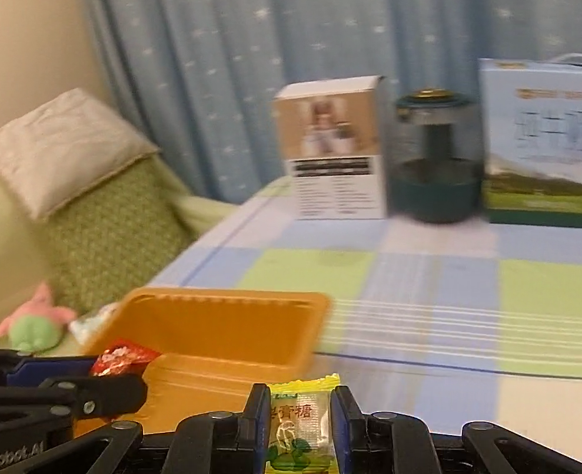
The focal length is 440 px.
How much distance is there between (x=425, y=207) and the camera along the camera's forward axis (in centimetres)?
56.0

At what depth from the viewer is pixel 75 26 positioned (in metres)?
1.39

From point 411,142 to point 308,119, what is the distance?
139 mm

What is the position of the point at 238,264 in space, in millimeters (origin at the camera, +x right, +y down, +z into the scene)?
(-69, 35, 574)

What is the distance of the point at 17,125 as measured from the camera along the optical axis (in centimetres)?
113.2

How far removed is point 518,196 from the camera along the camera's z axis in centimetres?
51.0

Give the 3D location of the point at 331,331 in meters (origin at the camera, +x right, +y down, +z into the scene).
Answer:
(0.040, 0.091, 0.421)

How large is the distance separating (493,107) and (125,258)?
3.347 feet

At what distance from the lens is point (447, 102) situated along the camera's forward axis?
1.668 ft

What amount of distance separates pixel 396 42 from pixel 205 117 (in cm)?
67.7

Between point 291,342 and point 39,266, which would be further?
point 39,266

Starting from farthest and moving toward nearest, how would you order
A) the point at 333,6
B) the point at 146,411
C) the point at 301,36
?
the point at 301,36 > the point at 333,6 > the point at 146,411

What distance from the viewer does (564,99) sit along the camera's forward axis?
1.416 ft

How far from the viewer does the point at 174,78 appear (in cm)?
134.1

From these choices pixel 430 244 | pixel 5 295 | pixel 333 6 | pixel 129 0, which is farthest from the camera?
pixel 129 0

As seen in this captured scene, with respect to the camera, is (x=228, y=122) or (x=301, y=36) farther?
(x=228, y=122)

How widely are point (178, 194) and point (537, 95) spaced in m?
1.17

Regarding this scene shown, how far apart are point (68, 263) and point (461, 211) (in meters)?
1.03

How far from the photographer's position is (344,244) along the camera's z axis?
1.850 feet

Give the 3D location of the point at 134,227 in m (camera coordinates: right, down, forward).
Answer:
(-0.447, -0.033, 1.208)

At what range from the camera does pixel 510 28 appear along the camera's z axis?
2.238 ft

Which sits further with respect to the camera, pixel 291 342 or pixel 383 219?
pixel 383 219

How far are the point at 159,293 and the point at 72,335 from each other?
83.4cm
